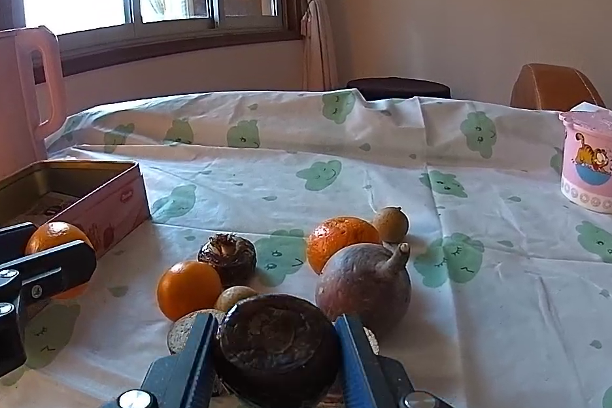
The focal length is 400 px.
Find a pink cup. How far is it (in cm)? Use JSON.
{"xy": [604, 145], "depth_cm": 27.3}
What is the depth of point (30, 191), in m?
0.367
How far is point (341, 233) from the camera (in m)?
0.230
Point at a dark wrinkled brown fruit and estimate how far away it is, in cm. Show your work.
Position in the image: (277, 352)
Edges: (227, 314), (327, 389)
Size in the image = √((327 - 227)² + (389 - 314)²) = 125 px
Real size ≈ 3.4 cm
Depth = focal length · real size / size in the image = 400 · 3.4 / 125 = 10.9 cm
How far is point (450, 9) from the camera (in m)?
2.042
